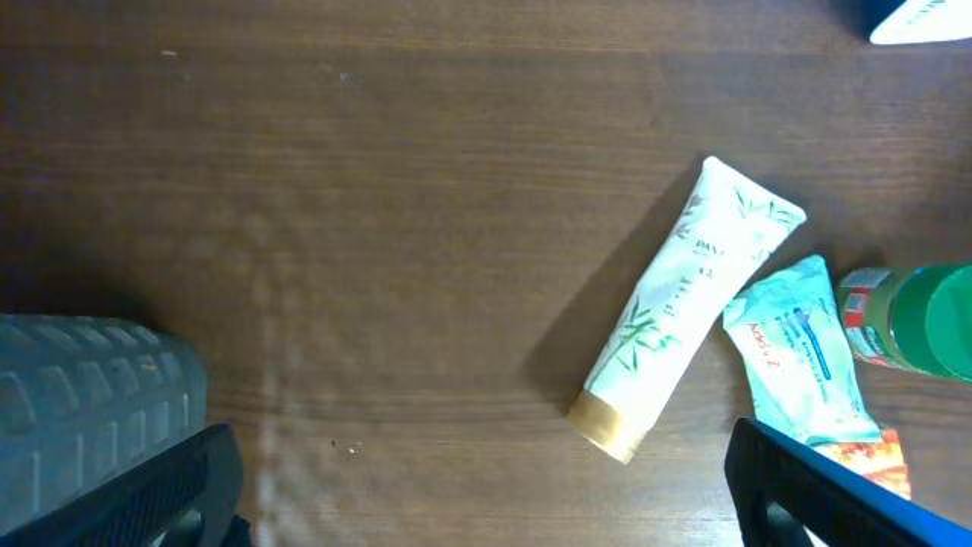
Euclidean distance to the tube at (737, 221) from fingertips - 30 centimeters
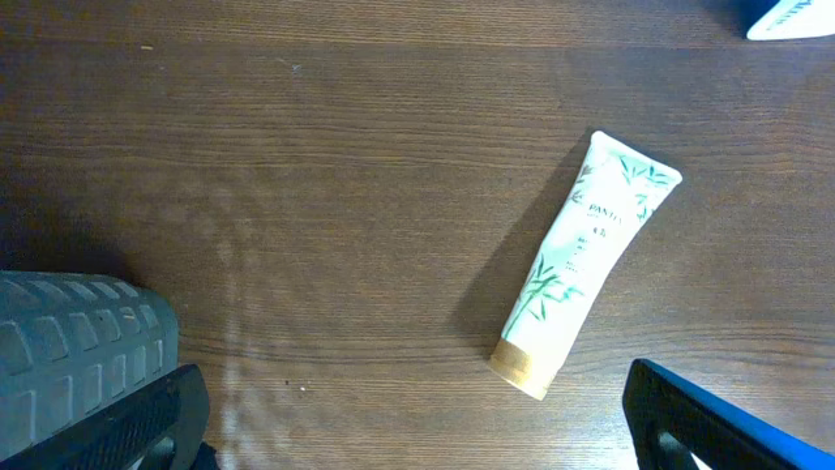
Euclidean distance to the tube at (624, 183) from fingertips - 30 centimeters
